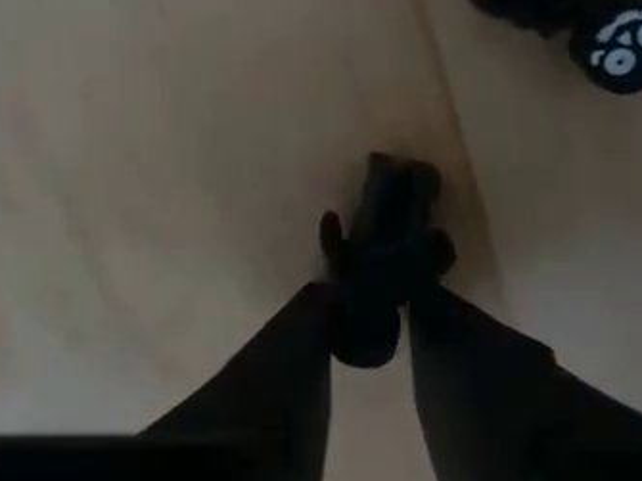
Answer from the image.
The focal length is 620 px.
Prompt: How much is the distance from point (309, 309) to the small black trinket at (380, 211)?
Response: 0.7 inches

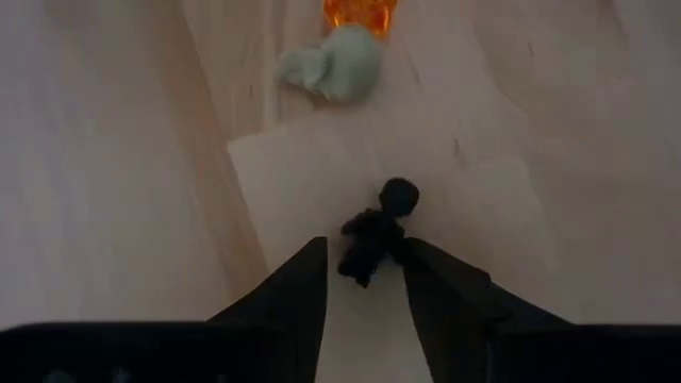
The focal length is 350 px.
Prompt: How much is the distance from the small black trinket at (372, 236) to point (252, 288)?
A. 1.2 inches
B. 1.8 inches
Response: B

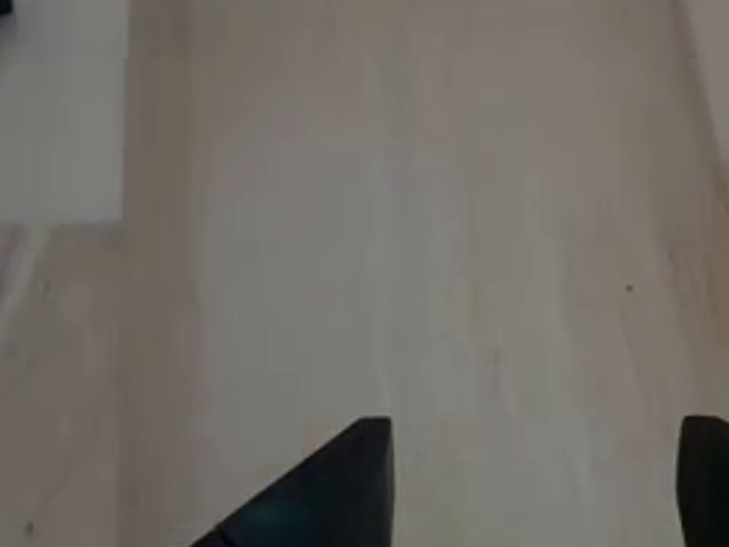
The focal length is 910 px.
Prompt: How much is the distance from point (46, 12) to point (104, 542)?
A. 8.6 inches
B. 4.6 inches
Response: B

